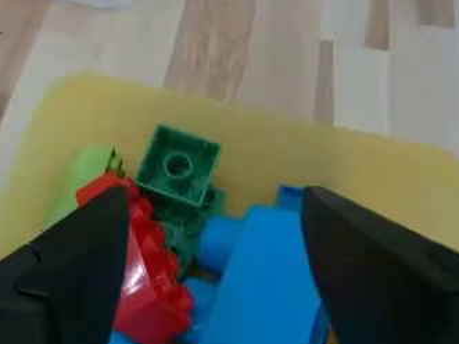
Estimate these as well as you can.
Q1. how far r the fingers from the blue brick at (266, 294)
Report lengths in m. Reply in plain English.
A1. Distance from the fingertips to the blue brick at (266, 294): 0.085 meters.

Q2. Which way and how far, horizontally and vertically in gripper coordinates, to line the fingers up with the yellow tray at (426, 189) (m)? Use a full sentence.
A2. To center the yellow tray at (426, 189) on the tool axis, the gripper moves 0.133 meters to the right and 0.065 meters down.

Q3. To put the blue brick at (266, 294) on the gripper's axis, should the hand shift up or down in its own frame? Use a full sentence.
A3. For pointing at the blue brick at (266, 294), the required vertical shift in the end effector's frame is down.

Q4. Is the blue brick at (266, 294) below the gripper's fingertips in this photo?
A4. Yes.

